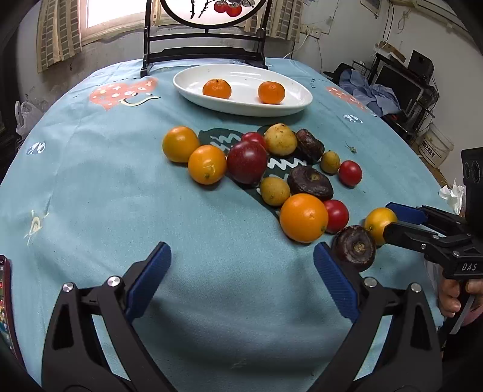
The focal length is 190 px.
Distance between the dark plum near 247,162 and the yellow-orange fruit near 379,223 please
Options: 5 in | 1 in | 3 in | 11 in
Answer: 5 in
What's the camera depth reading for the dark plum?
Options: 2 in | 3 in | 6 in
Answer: 6 in
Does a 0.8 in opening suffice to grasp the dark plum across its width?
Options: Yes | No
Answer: No
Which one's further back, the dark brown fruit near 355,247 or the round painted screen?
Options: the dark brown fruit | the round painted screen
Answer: the round painted screen
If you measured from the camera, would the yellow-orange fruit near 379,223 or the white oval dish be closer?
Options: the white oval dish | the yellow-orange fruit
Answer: the yellow-orange fruit
